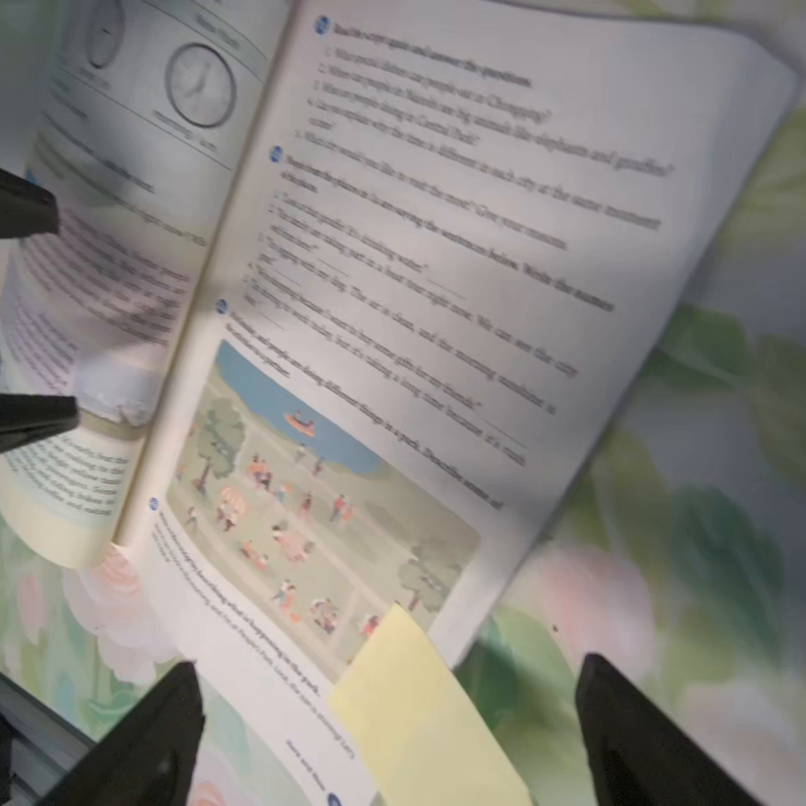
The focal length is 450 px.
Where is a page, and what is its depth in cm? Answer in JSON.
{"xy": [498, 163], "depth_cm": 15.2}
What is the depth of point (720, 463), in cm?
12.9
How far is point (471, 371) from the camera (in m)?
0.158
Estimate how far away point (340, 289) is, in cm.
17.9
